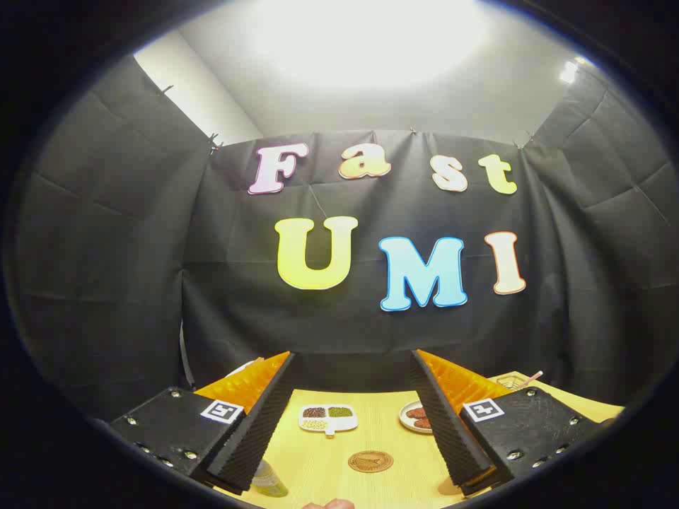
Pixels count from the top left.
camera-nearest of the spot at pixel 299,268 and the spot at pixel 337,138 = spot at pixel 299,268
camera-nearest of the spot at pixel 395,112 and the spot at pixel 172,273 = spot at pixel 172,273
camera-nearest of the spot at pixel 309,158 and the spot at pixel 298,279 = spot at pixel 298,279
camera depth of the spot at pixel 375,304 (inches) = 31
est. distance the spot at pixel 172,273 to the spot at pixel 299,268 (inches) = 23
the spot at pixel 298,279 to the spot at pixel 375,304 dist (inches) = 12
